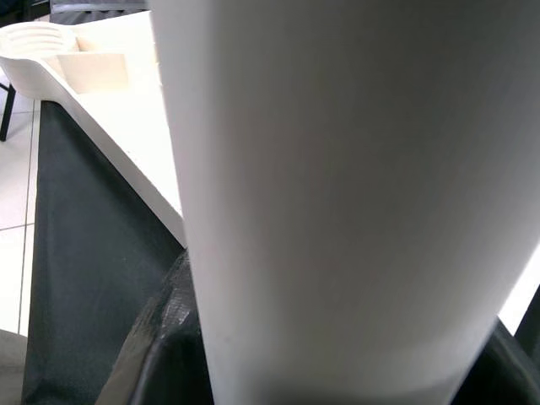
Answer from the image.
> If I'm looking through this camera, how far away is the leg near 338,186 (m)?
Approximately 0.045 meters.
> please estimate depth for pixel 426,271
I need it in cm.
Approximately 5.0 centimeters.
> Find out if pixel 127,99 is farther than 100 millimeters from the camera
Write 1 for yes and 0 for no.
1
